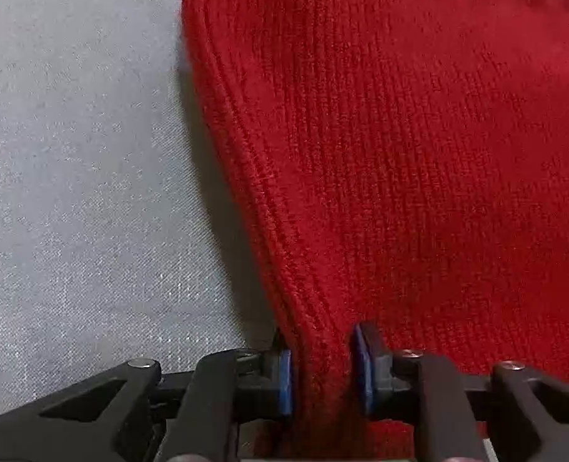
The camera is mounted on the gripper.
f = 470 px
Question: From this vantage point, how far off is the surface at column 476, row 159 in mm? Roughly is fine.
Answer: roughly 180 mm

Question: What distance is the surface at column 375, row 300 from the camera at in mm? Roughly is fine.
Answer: roughly 166 mm

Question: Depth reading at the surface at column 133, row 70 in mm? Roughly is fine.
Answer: roughly 228 mm

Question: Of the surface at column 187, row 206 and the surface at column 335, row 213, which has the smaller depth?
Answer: the surface at column 335, row 213

